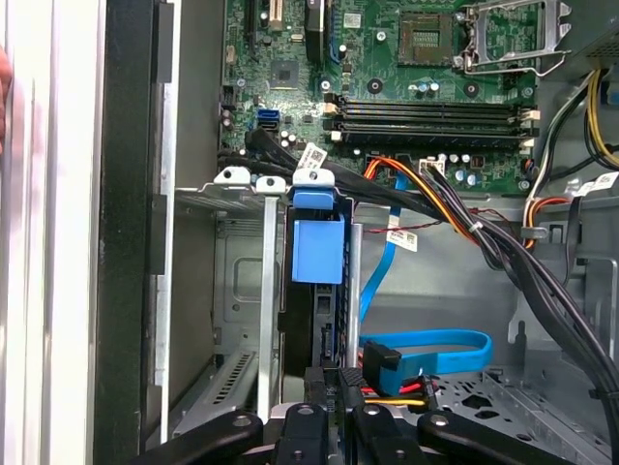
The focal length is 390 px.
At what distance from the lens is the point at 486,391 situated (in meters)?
0.28

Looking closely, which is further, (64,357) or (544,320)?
(64,357)

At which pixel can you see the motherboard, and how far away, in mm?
(406,87), 299 mm

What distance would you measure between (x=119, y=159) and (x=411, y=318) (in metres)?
0.25

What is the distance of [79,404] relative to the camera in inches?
12.94

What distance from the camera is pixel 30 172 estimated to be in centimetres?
32.8

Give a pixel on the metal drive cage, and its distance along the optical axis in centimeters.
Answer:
[237,292], 31.6 centimeters

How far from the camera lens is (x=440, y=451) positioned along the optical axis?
0.10 metres

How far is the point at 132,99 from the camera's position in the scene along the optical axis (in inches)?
5.76

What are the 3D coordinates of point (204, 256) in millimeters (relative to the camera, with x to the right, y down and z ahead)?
(-74, 14, 278)

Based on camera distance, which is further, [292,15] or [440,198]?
[292,15]

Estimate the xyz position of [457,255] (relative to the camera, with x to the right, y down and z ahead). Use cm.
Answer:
(12.5, 1.5, 31.8)

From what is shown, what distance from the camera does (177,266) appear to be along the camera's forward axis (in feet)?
0.69

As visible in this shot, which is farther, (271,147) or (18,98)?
(18,98)

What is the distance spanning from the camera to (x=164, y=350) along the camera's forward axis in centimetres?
15.3

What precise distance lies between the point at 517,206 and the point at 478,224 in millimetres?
88

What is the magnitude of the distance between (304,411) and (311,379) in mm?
39

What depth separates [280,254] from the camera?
0.551 feet

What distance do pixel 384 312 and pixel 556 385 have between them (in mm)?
129
